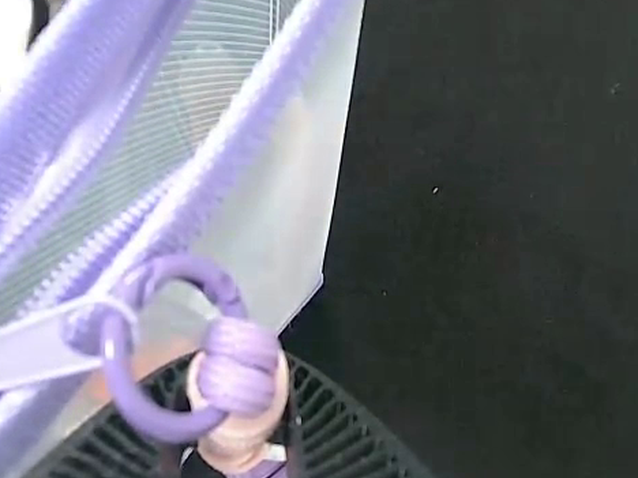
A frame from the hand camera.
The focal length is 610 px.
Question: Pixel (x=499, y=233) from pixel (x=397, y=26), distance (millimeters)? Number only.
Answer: 130

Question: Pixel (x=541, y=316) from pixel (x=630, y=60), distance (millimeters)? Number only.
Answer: 172

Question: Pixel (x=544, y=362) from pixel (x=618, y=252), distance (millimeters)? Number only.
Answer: 80

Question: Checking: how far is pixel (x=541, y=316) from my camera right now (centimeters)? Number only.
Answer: 33.5

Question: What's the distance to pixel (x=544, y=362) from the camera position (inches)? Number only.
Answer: 13.0

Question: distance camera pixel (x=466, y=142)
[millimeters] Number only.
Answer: 350

